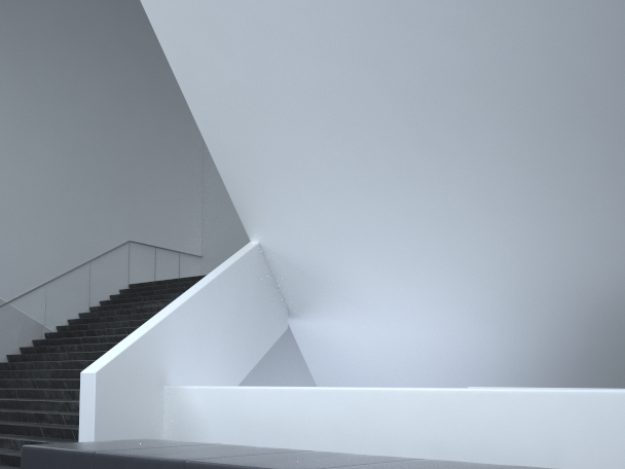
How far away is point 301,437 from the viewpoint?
36.0 feet

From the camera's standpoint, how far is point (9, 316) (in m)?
18.8

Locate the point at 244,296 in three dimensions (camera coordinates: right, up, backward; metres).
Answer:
(-1.21, -1.10, -15.98)

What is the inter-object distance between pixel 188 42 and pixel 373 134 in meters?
3.17

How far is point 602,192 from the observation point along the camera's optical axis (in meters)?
10.7

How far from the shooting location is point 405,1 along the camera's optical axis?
1029 cm

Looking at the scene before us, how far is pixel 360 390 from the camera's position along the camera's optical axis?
34.4ft

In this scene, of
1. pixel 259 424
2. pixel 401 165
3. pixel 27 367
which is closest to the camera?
pixel 259 424

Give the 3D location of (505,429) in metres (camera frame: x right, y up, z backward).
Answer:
(1.92, -1.95, -9.20)

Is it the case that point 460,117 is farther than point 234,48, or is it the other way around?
point 234,48

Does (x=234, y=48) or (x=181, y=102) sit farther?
(x=181, y=102)

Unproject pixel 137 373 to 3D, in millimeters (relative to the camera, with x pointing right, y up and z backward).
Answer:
(-2360, -1876, -12114)

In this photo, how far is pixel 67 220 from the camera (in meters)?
20.7

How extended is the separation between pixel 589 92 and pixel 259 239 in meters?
8.12

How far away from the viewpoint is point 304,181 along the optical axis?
47.0 feet

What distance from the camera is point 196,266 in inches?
1006

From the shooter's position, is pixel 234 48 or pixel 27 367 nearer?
pixel 234 48

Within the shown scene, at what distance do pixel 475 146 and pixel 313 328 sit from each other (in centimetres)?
772

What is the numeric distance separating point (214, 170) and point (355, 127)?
1378 centimetres

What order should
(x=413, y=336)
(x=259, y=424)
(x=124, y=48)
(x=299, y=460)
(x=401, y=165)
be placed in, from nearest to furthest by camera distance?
(x=299, y=460)
(x=259, y=424)
(x=401, y=165)
(x=413, y=336)
(x=124, y=48)

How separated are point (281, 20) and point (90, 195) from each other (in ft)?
36.5

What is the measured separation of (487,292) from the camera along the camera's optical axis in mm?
13615

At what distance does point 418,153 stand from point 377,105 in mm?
856
